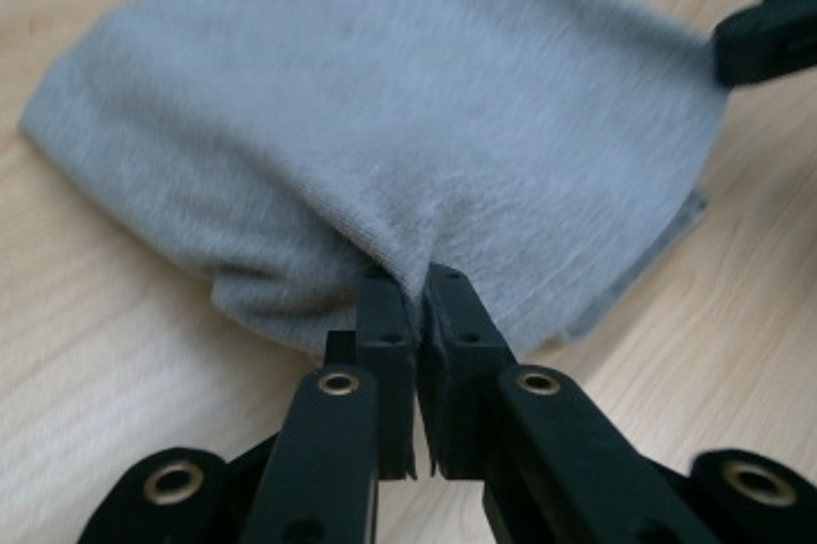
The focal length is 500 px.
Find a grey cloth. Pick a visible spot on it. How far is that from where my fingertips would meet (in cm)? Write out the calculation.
Where the fingertips would meet: pixel (400, 309), depth ≈ 11.4 cm
Grey cloth: pixel (313, 138), depth ≈ 16.0 cm
Forward = object depth - fingertip depth = 16.0 - 11.4 = 4.6 cm
Right of the fingertips ≈ -2.4 cm
Down from the fingertips ≈ -5.2 cm
Distance = sqrt(forward^2 + right^2 + down^2) = sqrt(4.6^2 + (-2.4)^2 + (-5.2)^2) = 7.3 cm
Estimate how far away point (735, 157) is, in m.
0.26
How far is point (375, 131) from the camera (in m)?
0.17
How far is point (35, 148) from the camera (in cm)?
19.9
